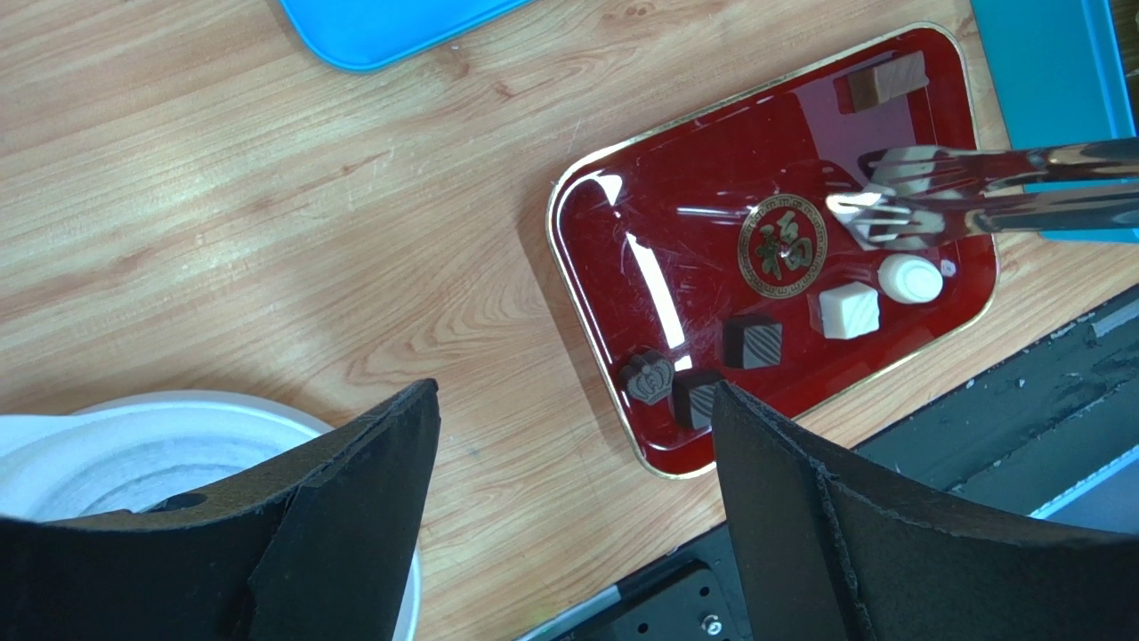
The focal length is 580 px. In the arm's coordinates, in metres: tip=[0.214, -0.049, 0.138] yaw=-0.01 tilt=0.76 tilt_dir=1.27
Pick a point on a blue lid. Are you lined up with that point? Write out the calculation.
Blue lid: pixel (361, 34)
Going straight down, the gripper lands at: (504, 323)
Gap right in the image ≈ -0.058 m
Gap up in the image ≈ 0.122 m
Image right, in the arm's axes = (cos(yaw), sin(yaw)) = (cos(-0.01), sin(-0.01)) = (1.000, -0.010)
Image up, in the arm's axes = (-sin(yaw), cos(yaw)) = (0.010, 1.000)
Move = gap right × image right + gap up × image up = -0.058 × (1.000, -0.010) + 0.122 × (0.010, 1.000) = (-0.057, 0.123) m
New position = tip + move = (0.214, -0.049) + (-0.057, 0.123) = (0.157, 0.074) m
Distance to move = √((-0.057)² + 0.123²) = 0.136 m
Lined up (within 0.02 m)? 0.136 ≥ 0.02, so no
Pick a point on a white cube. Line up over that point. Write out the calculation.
White cube: pixel (848, 304)
Going straight down, the gripper lands at: (504, 323)
Gap right in the image ≈ 0.181 m
Gap up in the image ≈ 0.007 m
Image right, in the arm's axes = (cos(yaw), sin(yaw)) = (cos(-0.01), sin(-0.01)) = (1.000, -0.010)
Image up, in the arm's axes = (-sin(yaw), cos(yaw)) = (0.010, 1.000)
Move = gap right × image right + gap up × image up = 0.181 × (1.000, -0.010) + 0.007 × (0.010, 1.000) = (0.181, 0.005) m
New position = tip + move = (0.214, -0.049) + (0.181, 0.005) = (0.395, -0.044) m
Distance to move = √(0.181² + 0.005²) = 0.181 m
Lined up before moving (within 0.02 m)? 0.181 ≥ 0.02, so no
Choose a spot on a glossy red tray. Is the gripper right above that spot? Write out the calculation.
Glossy red tray: pixel (662, 203)
Going straight down, the gripper lands at: (504, 323)
Gap right in the image ≈ 0.077 m
Gap up in the image ≈ 0.058 m
Image right, in the arm's axes = (cos(yaw), sin(yaw)) = (cos(-0.01), sin(-0.01)) = (1.000, -0.010)
Image up, in the arm's axes = (-sin(yaw), cos(yaw)) = (0.010, 1.000)
Move = gap right × image right + gap up × image up = 0.077 × (1.000, -0.010) + 0.058 × (0.010, 1.000) = (0.078, 0.057) m
New position = tip + move = (0.214, -0.049) + (0.078, 0.057) = (0.292, 0.008) m
Distance to move = √(0.078² + 0.057²) = 0.097 m
Lined up (within 0.02 m)? 0.097 ≥ 0.02, so no
